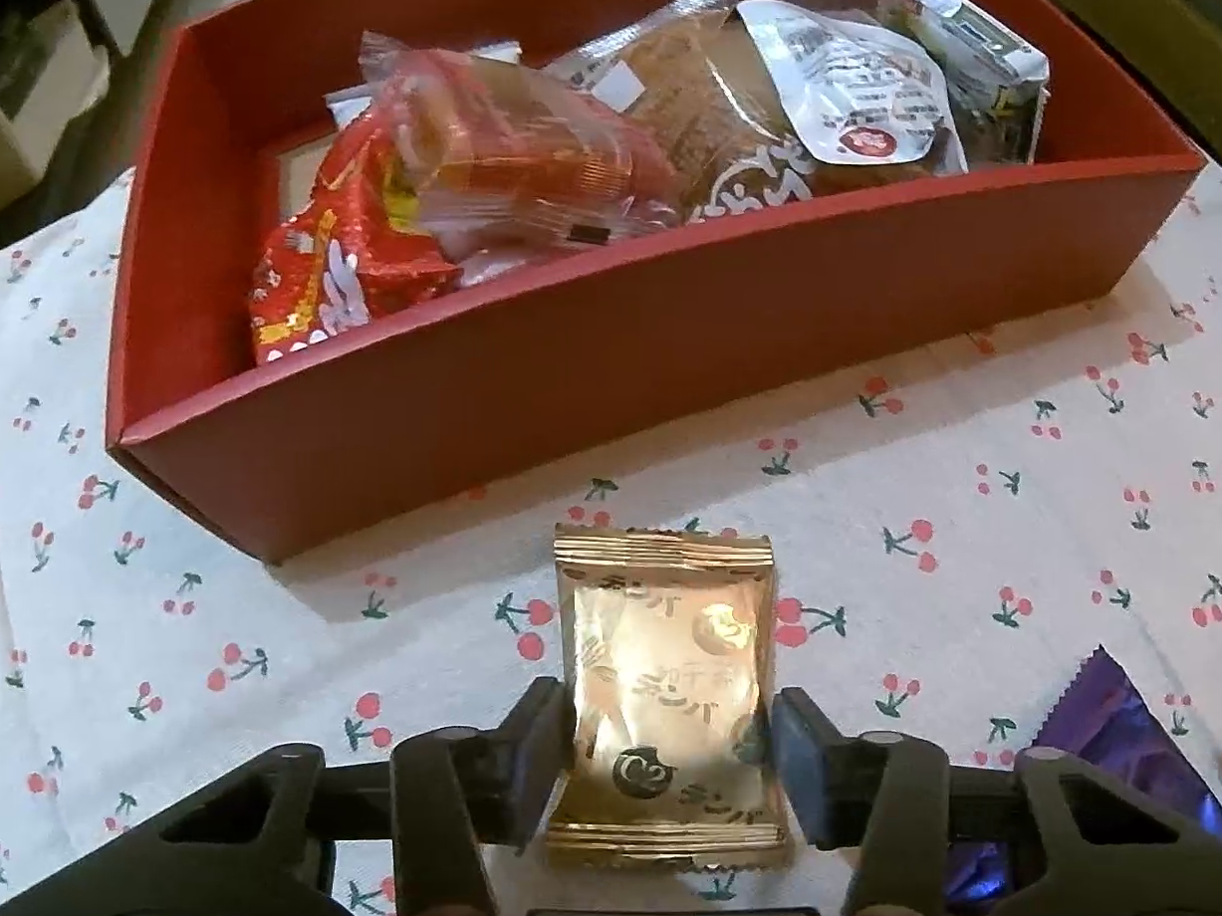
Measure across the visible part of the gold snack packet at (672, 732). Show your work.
True span ≈ 7.2 cm
Endpoints: (669, 864), (678, 533)
Apparent span = √((678 - 669)² + (864 - 533)²) = 331 px
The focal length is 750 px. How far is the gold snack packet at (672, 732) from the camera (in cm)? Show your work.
Depth = focal length × true span / apparent span = 750 × 7.2 / 331 = 16.3 cm
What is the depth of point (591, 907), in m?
0.148
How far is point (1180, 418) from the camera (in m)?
0.203
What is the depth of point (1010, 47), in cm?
17.7
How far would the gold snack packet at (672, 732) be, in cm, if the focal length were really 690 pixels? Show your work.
Depth = focal length × true span / apparent span = 690 × 7.2 / 331 = 15.0 cm
